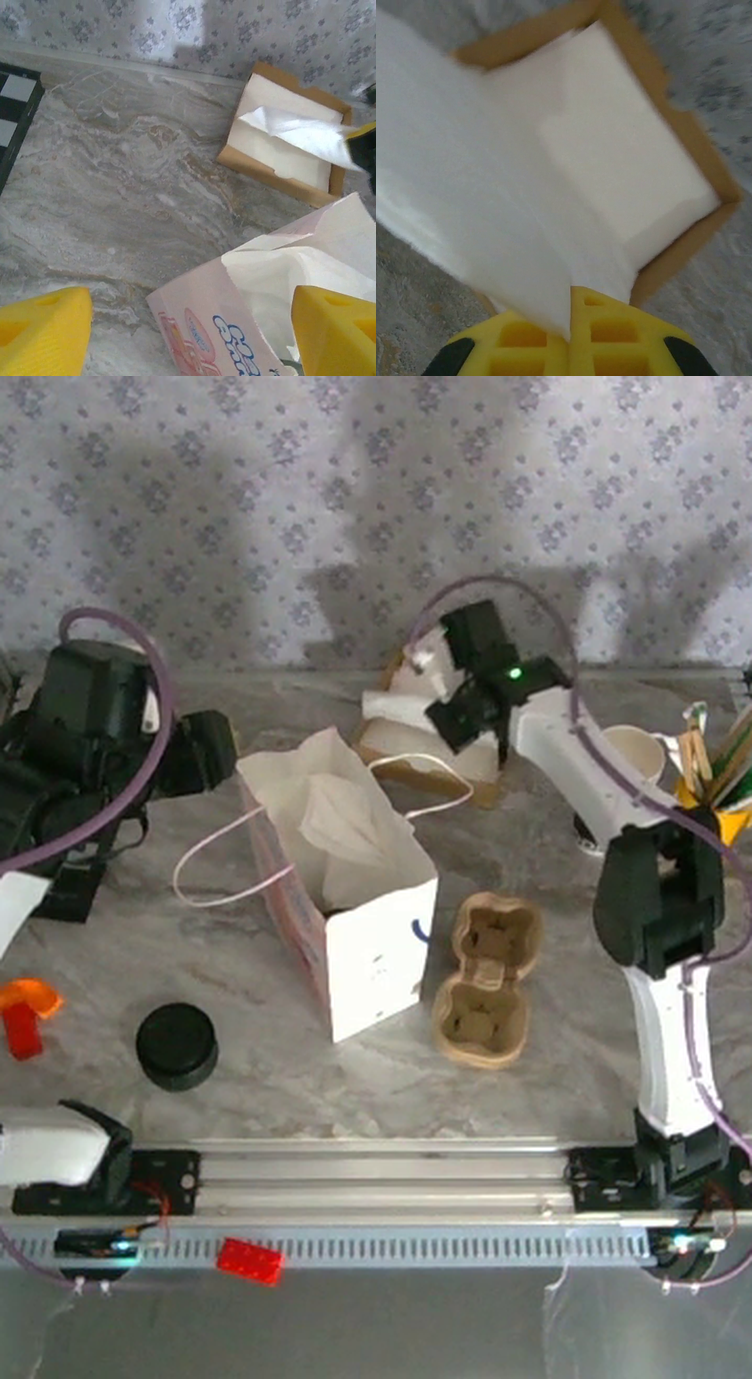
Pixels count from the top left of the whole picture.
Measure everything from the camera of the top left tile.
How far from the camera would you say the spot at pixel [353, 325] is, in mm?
approximately 66 millimeters

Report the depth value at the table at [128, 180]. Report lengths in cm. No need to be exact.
approximately 49 centimeters

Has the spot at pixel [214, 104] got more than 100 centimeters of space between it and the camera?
no

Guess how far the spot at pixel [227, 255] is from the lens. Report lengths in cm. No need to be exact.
approximately 17 centimeters

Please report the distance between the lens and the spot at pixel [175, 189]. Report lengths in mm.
approximately 502 millimeters

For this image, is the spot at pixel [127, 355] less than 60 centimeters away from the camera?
yes

